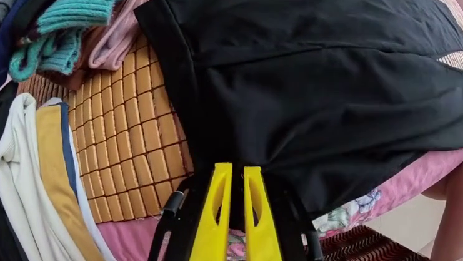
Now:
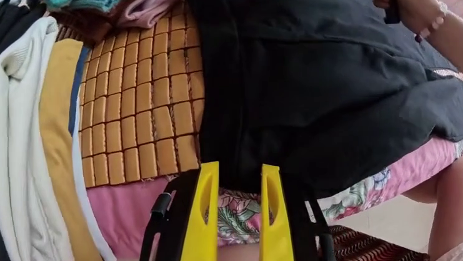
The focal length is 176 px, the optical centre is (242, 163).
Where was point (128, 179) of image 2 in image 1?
[126, 217]
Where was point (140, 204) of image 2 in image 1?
[138, 235]
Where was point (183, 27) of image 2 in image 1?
[147, 64]
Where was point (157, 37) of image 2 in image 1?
[126, 79]
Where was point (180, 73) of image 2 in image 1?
[150, 119]
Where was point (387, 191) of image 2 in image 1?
[377, 210]
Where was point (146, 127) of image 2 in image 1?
[130, 175]
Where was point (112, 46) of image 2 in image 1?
[90, 91]
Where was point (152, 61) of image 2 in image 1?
[125, 107]
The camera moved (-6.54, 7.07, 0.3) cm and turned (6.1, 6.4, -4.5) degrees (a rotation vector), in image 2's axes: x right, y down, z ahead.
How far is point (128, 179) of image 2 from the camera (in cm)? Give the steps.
In image 1: (126, 217)
Lens distortion: too large to triangulate
Depth ≈ 19.6 cm
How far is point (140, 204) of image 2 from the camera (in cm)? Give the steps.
In image 1: (138, 235)
Lens distortion: too large to triangulate
Depth ≈ 19.7 cm
